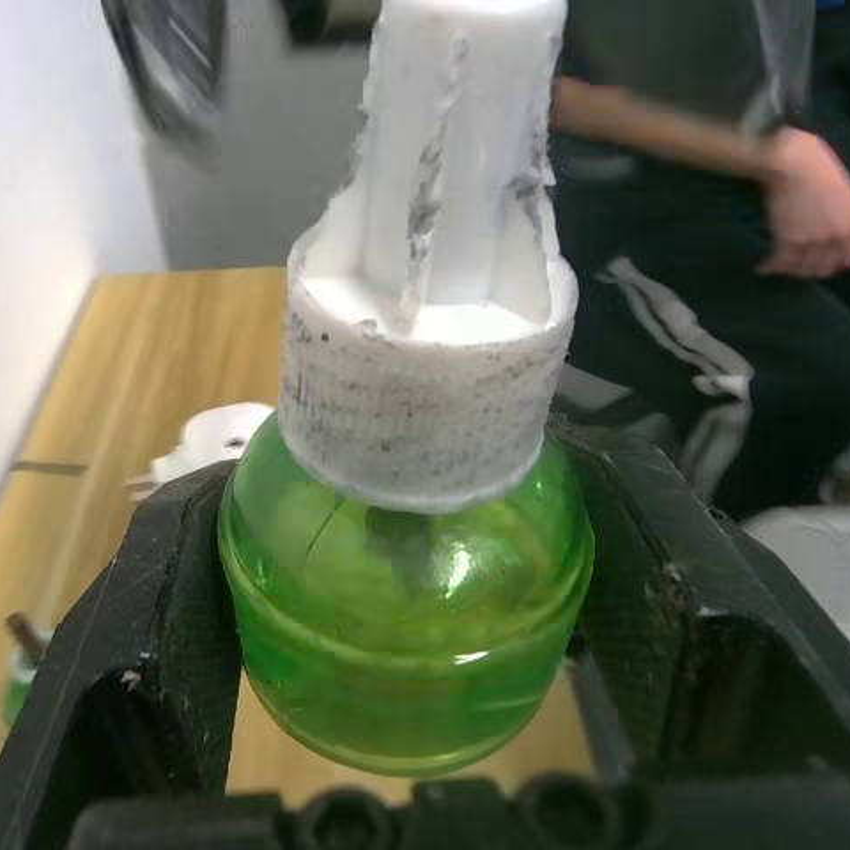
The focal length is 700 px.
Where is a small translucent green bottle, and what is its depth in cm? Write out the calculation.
Pixel: (402, 636)
Edges: (230, 587), (576, 615)
Span in the image = √((576 - 230)² + (615 - 587)²) = 347 px
Physical span ≈ 3.6 cm
Distance = focal length · physical span / span in the image = 700 · 3.6 / 347 = 7.3 cm
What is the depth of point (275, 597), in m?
0.07
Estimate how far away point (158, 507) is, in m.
0.08
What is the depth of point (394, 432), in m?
0.06
